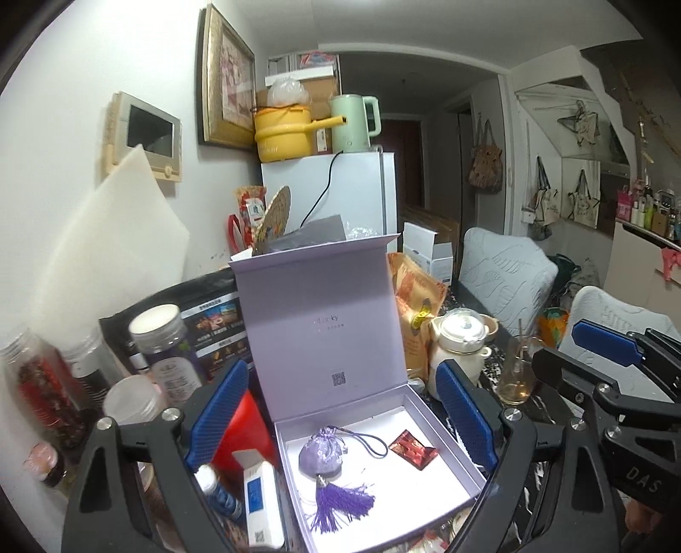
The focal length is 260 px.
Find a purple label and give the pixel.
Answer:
[165, 356]

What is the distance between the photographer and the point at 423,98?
2.231 m

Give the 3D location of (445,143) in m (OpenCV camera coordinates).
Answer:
(1.368, -1.859, 2.782)

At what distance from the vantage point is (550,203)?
1474 mm

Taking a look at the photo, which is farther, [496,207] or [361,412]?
[496,207]

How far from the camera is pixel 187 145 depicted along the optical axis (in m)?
0.506

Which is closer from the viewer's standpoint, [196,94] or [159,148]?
[159,148]

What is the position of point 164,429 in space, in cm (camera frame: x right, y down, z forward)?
(-5.7, 4.6, 6.2)

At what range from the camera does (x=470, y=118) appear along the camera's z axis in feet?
7.166

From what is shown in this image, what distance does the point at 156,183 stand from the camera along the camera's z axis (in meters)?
0.373

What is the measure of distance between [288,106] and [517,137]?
1.658 meters

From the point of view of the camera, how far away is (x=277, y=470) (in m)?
0.275

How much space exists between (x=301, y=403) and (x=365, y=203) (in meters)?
0.796

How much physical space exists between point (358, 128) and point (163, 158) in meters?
0.722

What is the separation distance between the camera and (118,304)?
0.281m

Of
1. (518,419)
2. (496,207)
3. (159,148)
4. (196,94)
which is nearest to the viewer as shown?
(518,419)

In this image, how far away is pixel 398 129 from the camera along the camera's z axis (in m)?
3.212

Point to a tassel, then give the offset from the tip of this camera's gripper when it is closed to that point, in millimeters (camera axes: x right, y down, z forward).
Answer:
(338,503), offset (-1, 247, 125)

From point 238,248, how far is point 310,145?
0.475 metres
